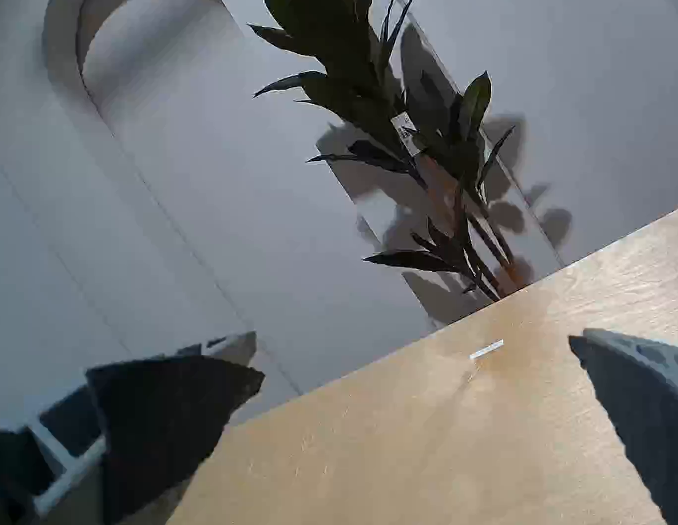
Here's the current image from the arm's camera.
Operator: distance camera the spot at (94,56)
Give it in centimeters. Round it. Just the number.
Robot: 195
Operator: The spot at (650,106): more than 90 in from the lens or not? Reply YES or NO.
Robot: NO
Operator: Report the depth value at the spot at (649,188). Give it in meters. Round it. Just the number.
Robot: 1.55
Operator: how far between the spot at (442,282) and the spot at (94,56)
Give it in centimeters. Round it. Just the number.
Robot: 168
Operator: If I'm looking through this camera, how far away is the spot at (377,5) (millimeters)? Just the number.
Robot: 1414
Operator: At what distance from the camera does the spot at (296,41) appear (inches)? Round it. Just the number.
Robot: 48
